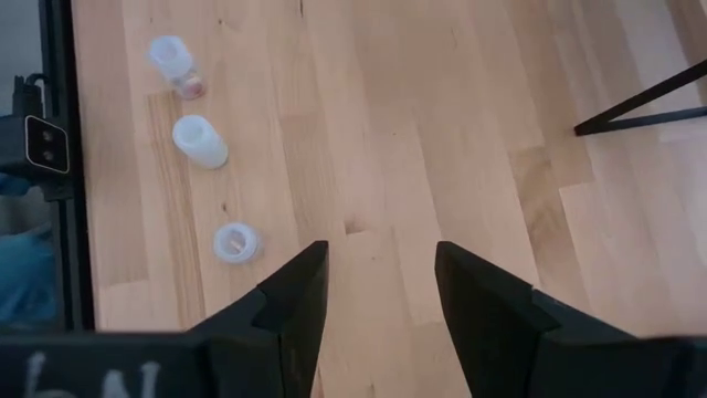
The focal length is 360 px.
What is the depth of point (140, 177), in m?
0.346
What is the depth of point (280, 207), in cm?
35.3
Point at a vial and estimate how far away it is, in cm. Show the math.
Position in the image: (170, 55)
Opposite edges: (159, 38), (196, 98)
Size in pixels = sqrt((196 - 159)^2 + (98 - 38)^2) = 70 px
True size: about 6.5 cm
Distance = focal length * true size / size in pixels = 360 * 6.5 / 70 = 33.4 cm
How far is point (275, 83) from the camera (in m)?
0.375
